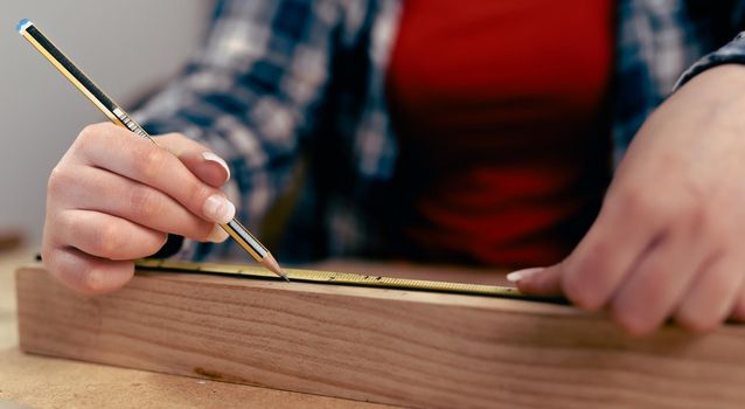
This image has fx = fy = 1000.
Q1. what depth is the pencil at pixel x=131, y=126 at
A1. Somewhere near 19 inches.

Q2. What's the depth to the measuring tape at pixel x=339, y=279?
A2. Estimated at 19 inches.

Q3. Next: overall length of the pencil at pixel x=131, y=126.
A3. I make the pencil at pixel x=131, y=126 about 7 inches.

